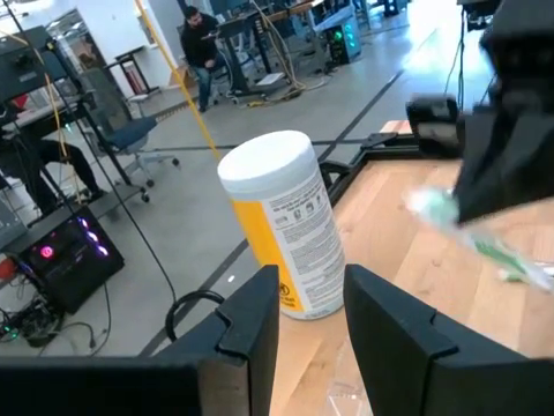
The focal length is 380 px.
The estimated depth of the spot at pixel (341, 307) from the camera is 1.5 feet.
The depth gap between the spot at pixel (178, 314) and the farther spot at pixel (12, 94) is 2.3 feet.
The distance between the lens and the spot at pixel (53, 309) is 7.4 feet.
